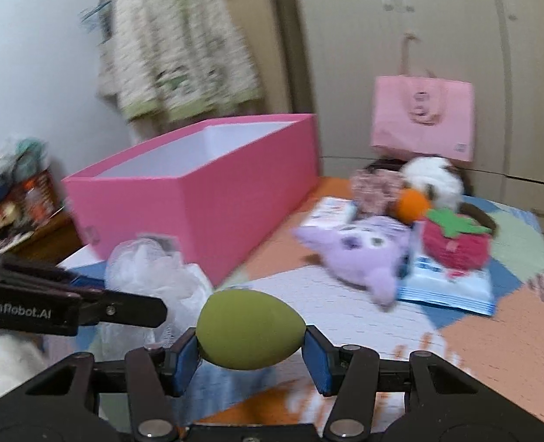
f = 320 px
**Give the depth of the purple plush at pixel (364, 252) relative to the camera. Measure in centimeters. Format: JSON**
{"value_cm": 25.7}

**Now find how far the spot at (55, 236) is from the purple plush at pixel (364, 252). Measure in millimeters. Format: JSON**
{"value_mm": 1160}

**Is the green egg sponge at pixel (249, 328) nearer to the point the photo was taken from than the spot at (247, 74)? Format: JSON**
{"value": true}

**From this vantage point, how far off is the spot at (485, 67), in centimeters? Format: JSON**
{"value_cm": 79.7}

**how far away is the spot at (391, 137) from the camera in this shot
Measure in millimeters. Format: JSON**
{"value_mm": 935}

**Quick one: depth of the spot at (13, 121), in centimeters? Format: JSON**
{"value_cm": 107.3}

